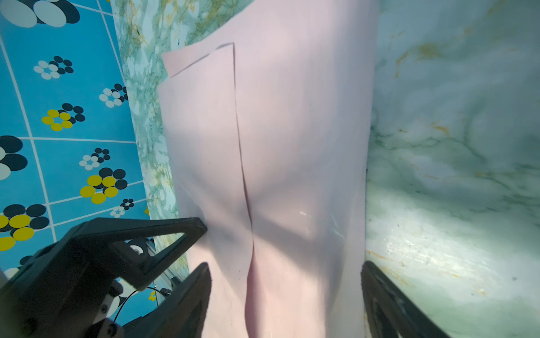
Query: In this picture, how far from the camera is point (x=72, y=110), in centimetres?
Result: 46.6 cm.
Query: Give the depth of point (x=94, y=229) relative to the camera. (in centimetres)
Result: 13.3 cm.
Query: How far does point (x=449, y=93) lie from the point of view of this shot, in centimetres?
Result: 10.4 cm.
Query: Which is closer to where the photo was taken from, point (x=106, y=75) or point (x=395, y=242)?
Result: Point (x=395, y=242).
